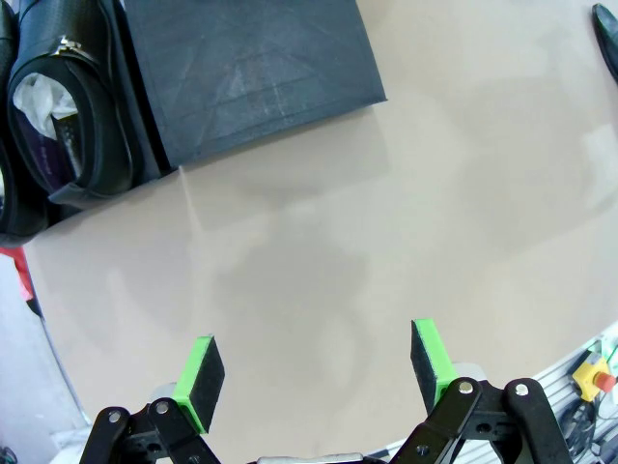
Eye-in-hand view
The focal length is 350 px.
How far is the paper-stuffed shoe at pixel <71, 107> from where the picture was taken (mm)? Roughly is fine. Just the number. 208
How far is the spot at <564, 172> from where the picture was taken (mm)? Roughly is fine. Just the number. 393
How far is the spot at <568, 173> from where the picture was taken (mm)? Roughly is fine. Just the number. 393
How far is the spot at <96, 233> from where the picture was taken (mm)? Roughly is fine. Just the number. 361
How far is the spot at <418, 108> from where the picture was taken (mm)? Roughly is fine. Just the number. 377
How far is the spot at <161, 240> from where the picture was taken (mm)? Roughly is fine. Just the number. 367
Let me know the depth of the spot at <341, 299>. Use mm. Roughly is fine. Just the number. 381
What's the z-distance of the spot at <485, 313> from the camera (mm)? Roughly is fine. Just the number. 393
